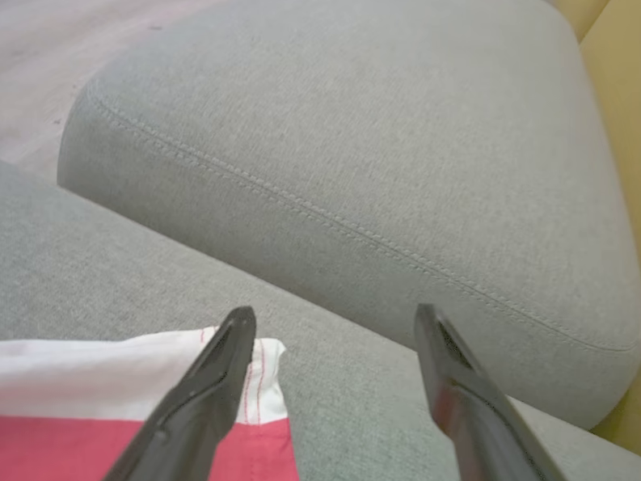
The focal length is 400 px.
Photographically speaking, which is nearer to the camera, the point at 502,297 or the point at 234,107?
the point at 502,297

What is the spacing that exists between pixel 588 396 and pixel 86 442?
1.180 feet

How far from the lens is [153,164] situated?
319mm

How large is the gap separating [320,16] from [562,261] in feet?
1.188

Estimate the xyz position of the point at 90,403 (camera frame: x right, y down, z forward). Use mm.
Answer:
(-74, 52, 123)

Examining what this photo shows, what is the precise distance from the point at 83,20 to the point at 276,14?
864 mm

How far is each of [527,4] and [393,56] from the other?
2.122ft

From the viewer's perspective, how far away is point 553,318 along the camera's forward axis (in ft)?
0.977

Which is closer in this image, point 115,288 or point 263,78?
point 115,288

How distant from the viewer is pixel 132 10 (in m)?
1.148

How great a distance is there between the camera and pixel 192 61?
35.8 centimetres

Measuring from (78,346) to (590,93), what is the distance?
0.783 metres

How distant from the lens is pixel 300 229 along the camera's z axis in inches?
12.18

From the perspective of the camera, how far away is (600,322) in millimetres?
305

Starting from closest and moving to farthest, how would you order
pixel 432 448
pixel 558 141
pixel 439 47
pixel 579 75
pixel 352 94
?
pixel 432 448, pixel 352 94, pixel 558 141, pixel 439 47, pixel 579 75

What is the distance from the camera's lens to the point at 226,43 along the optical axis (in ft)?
1.268

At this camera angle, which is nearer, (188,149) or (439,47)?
(188,149)

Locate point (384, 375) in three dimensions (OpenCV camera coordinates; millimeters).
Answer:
(31, 65, 185)

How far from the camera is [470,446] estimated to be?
6.7 centimetres

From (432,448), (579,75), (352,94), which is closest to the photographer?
(432,448)

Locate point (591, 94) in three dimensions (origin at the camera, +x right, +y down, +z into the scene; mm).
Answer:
(431, -231, 644)

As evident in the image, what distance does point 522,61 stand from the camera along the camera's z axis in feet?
1.903

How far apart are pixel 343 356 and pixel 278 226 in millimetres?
148
